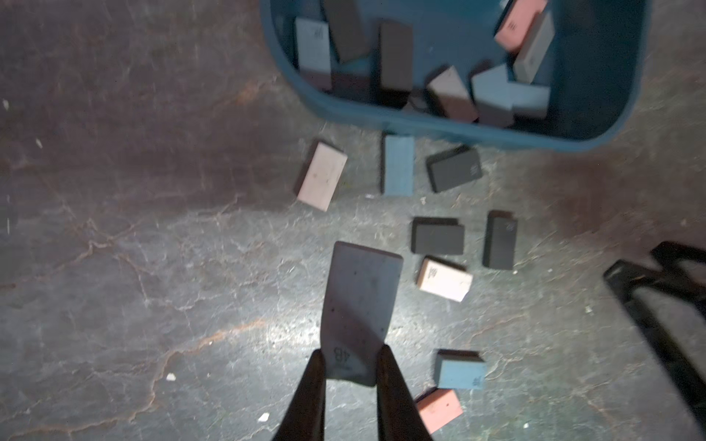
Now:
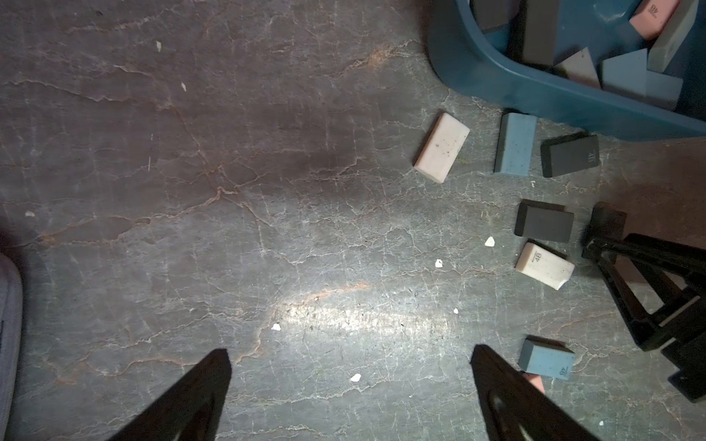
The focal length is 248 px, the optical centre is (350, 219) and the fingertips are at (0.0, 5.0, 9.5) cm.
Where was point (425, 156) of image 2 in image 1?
[304, 187]
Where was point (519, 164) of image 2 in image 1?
[402, 185]
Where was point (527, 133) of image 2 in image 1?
[405, 154]
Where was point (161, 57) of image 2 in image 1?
[10, 116]
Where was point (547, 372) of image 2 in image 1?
[460, 385]
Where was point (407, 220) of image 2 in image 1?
[299, 251]
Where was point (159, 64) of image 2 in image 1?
[9, 123]
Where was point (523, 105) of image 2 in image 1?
[396, 128]
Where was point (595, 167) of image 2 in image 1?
[481, 178]
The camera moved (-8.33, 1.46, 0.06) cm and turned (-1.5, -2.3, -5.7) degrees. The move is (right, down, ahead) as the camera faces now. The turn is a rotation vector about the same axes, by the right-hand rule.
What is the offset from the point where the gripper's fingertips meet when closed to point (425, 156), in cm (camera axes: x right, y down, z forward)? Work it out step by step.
Match in image 1: (304, 187)
Lens distortion: small
Corrected for the turn = (304, 187) rotated by (1.5, 2.3, 5.7) degrees = (318, 177)
Disparity in x = 318 − 425 = -107 px
Pixels from centre = 318 − 350 = -32 px
Depth = (focal length × move right − pixels from centre × move ahead) / disparity = (248 × (-8.33) − (-32) × 0.06) / (-107) = (-2065.84 − (-1.92)) / (-107) = -2063.92 / (-107) = 19.3 cm
Right of the camera ≈ 5.9 cm
Down from the camera ≈ -4.6 cm
Offset = (right, down, depth) − fingertips = (5.9, -4.6, 19.3) − (0.0, 5.0, 9.5) = (5.9, -9.6, 9.8) cm
If I closed now, would that point be between the fingertips? no
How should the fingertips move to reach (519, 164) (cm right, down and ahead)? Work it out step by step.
Match in image 1: (402, 185)
Lens distortion: small
Corrected for the turn = (402, 185) rotated by (1.5, 2.3, 5.7) degrees = (416, 184)
Disparity in x = 416 − 519 = -103 px
Pixels from centre = 416 − 350 = 66 px
Depth = (focal length × move right − pixels from centre × move ahead) / disparity = (248 × (-8.33) − 66 × 0.06) / (-103) = (-2065.84 − 3.96) / (-103) = -2069.8 / (-103) = 20.1 cm
Right of the camera ≈ 13.8 cm
Down from the camera ≈ -4.2 cm
Offset = (right, down, depth) − fingertips = (13.8, -4.2, 20.1) − (0.0, 5.0, 9.5) = (13.8, -9.2, 10.6) cm
If I closed now, would that point be between the fingertips? no
